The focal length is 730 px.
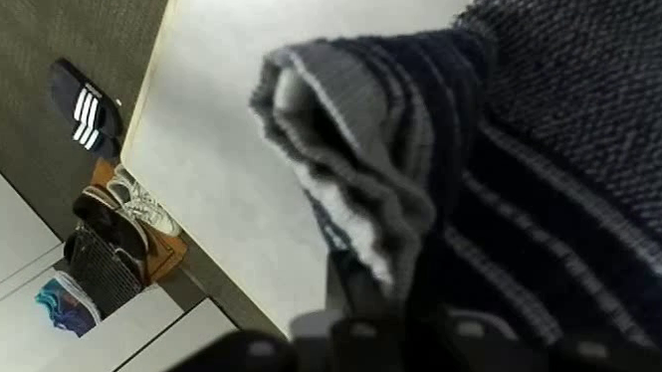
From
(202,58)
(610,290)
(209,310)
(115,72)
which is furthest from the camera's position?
(209,310)

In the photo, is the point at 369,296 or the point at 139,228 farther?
the point at 139,228

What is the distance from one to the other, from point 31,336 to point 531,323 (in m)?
2.62

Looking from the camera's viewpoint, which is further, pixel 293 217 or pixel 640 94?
pixel 293 217

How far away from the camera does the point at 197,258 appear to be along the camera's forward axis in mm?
2246

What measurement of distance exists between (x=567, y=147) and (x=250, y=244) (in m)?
0.47

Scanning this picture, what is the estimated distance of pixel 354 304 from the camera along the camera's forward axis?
139 millimetres

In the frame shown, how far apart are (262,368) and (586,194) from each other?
14.0 cm

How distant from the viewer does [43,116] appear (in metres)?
2.44

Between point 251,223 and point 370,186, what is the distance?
0.49 metres

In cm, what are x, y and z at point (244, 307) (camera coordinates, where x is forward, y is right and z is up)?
(219.5, -26.5, -37.2)

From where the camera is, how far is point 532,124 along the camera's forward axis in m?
0.23

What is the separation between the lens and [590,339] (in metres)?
0.13

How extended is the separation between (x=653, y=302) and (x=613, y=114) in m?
0.06

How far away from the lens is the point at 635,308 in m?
0.22

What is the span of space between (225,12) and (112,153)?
1.80 metres

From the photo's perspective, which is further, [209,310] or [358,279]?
[209,310]

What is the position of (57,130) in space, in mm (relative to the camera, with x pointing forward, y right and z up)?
(2430, -940, 191)

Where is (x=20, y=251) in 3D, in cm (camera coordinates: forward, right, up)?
(271.6, -120.6, -25.3)

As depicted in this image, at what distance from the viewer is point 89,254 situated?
8.050ft

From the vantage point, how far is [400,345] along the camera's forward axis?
13.1cm

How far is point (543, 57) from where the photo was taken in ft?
0.76

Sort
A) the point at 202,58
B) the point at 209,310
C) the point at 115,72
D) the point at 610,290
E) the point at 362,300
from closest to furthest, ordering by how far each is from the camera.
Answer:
the point at 362,300 < the point at 610,290 < the point at 202,58 < the point at 115,72 < the point at 209,310
